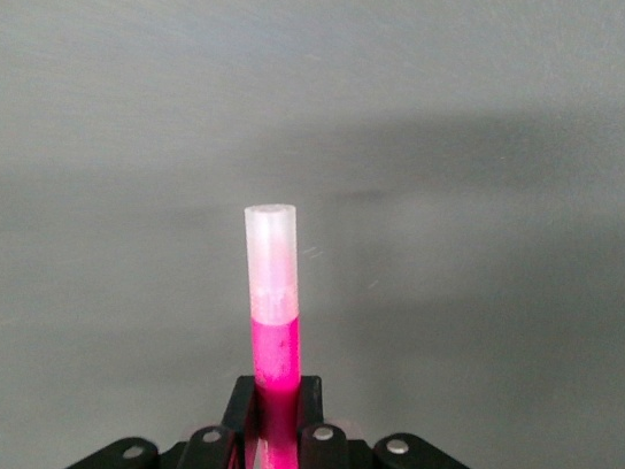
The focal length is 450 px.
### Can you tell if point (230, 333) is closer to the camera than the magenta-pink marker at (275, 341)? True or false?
false

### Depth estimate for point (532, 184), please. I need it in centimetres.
20.0 centimetres

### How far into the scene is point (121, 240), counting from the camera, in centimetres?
21.4 centimetres

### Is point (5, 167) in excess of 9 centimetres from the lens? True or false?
true

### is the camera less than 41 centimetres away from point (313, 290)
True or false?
true

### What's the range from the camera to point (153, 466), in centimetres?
10.7 centimetres

